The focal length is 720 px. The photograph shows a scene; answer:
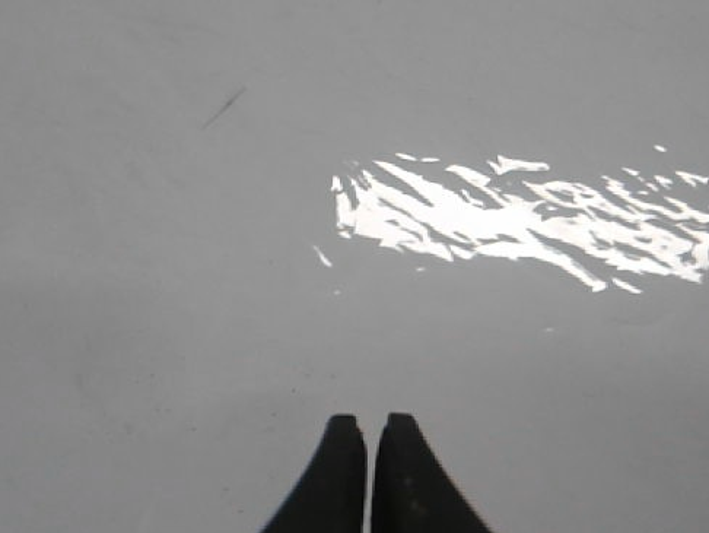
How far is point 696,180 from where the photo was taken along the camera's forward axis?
21.2 cm

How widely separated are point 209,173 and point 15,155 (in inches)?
2.01

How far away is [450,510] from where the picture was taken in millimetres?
84

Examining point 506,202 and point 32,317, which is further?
point 506,202

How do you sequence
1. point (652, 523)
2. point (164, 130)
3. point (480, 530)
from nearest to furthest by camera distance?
point (480, 530) < point (652, 523) < point (164, 130)

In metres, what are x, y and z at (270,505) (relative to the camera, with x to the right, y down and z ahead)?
(-0.020, 0.058, 0.175)

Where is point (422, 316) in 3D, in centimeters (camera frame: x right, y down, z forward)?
(1.8, 1.3, 19.2)

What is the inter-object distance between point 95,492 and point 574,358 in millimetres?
125

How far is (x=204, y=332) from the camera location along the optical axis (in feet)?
0.612

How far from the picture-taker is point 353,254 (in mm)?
196

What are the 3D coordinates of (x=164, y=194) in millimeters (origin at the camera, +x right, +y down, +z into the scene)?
(-52, -19, 197)

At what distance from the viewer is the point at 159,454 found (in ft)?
0.579

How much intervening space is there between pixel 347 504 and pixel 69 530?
11.2 centimetres

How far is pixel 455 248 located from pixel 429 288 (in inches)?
0.55

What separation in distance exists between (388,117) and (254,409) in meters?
0.092

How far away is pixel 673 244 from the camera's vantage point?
0.205 meters

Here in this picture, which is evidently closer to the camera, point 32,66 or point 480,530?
point 480,530

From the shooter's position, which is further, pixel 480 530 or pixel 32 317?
pixel 32 317

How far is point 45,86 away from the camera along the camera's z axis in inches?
8.04

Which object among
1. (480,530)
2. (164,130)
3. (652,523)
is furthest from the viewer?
(164,130)

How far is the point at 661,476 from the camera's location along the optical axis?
183 mm

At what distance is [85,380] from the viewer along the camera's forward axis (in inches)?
7.11

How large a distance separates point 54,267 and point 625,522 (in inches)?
6.22
